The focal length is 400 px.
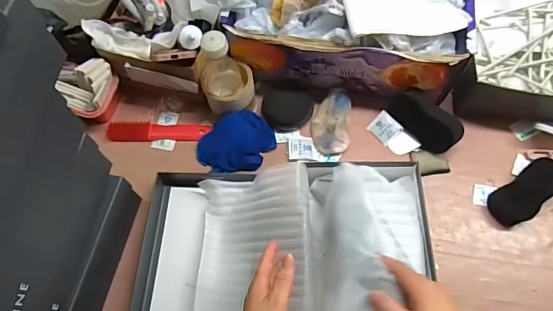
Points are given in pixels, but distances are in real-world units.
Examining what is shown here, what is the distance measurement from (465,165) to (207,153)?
450mm

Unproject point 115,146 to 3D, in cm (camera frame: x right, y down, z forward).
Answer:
(-29.4, -1.6, 72.5)

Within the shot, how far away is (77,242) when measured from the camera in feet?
1.77

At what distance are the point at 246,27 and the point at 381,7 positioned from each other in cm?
21.6

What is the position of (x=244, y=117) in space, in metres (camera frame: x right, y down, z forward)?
(-0.057, -0.068, 0.706)

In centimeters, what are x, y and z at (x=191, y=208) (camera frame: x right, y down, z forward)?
(-14.1, 8.7, 65.8)

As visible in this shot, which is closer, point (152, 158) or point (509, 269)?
point (509, 269)

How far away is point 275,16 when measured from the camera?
2.115 ft

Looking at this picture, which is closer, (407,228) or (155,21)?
(407,228)

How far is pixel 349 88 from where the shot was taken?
0.72 m

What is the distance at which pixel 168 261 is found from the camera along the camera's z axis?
640 millimetres

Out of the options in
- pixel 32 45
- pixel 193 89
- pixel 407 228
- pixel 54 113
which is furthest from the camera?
pixel 193 89

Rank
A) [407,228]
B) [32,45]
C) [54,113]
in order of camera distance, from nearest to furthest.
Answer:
[32,45] < [54,113] < [407,228]

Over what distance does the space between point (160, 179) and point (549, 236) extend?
24.83 inches

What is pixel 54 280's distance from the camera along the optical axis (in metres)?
0.50

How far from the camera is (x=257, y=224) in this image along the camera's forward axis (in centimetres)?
62.5

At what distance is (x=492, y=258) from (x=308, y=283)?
0.30 meters

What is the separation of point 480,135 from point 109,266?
664mm

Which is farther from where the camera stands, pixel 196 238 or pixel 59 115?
pixel 196 238

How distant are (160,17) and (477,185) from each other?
622 mm

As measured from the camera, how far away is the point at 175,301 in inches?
24.33

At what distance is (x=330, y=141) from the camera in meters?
0.69

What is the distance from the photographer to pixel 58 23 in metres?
0.68
